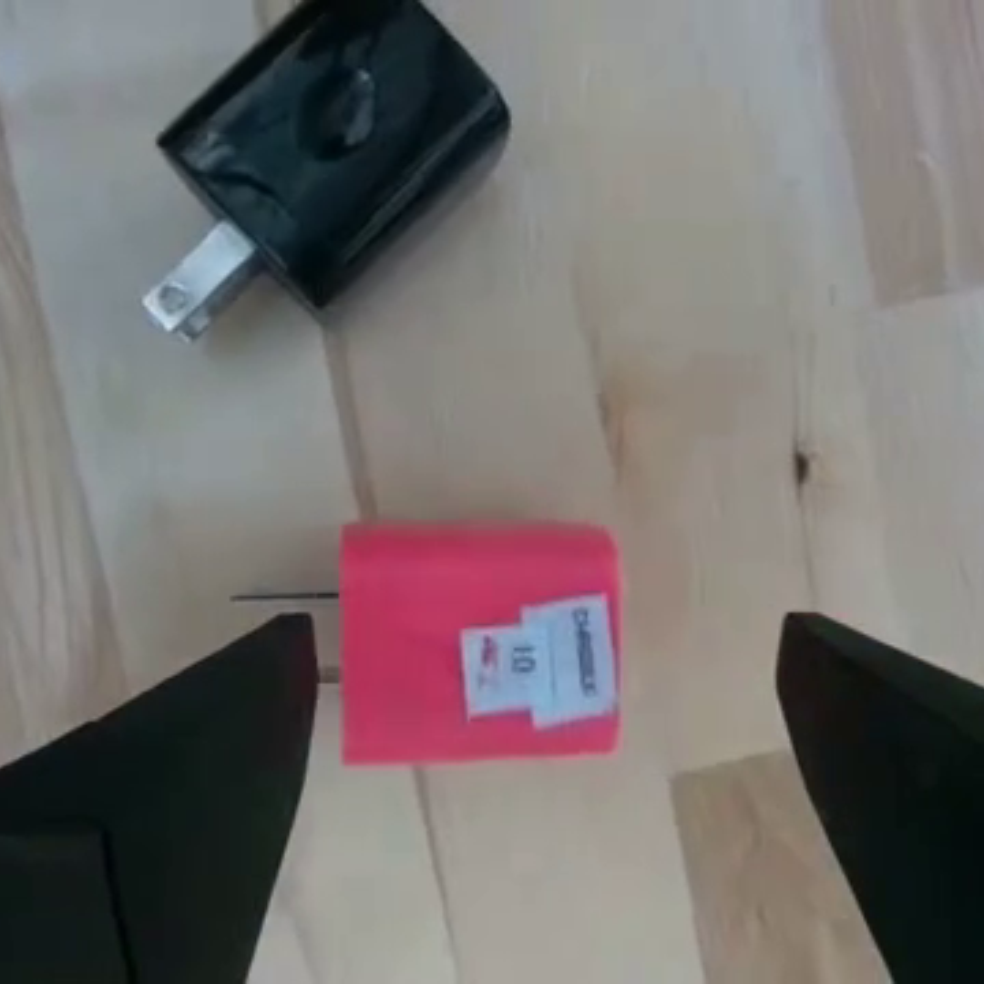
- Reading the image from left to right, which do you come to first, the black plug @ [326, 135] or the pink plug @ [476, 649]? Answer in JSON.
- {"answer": "the black plug"}
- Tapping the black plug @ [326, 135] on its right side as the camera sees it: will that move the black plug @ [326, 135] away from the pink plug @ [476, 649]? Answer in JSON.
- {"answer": "yes"}
